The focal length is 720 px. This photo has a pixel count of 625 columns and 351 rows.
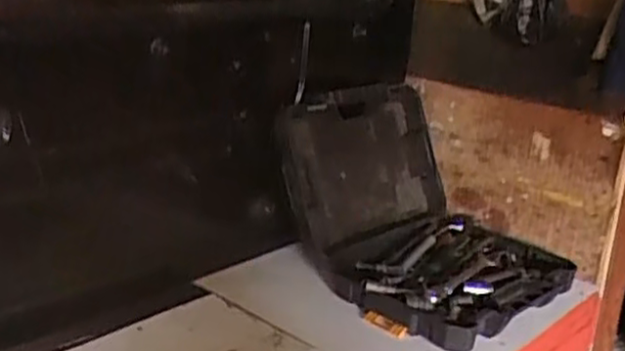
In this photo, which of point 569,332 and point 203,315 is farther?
point 569,332

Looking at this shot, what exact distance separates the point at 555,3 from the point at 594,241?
493 millimetres

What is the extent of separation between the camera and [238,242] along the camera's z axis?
147.0 cm

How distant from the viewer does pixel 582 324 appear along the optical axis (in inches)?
58.20

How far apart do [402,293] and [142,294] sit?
0.525m

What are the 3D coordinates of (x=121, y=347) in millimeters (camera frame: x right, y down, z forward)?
(-309, 279, 1150)

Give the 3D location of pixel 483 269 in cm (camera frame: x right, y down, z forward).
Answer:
(32.9, 18.1, 139.2)

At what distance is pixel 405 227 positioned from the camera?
5.009 ft

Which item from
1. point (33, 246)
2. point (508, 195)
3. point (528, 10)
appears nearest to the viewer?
point (33, 246)

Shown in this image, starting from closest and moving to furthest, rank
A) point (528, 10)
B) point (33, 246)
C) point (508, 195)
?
point (33, 246)
point (528, 10)
point (508, 195)

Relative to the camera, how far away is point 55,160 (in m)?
1.162

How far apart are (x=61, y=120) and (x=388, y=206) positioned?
0.716 meters

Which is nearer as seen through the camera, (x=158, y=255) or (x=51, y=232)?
(x=51, y=232)

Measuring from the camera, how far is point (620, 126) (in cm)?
141.1

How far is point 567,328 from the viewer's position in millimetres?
1445

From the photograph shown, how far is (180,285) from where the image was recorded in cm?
144.8

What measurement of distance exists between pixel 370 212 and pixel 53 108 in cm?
69.7

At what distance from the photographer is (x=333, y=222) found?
4.982ft

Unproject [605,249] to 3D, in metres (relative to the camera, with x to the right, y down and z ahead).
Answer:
(0.594, 0.151, 1.476)

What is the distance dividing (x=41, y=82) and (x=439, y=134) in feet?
3.042

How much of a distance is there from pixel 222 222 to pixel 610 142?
2.542 feet

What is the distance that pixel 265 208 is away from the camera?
144.8 cm

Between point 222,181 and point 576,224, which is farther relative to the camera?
point 576,224
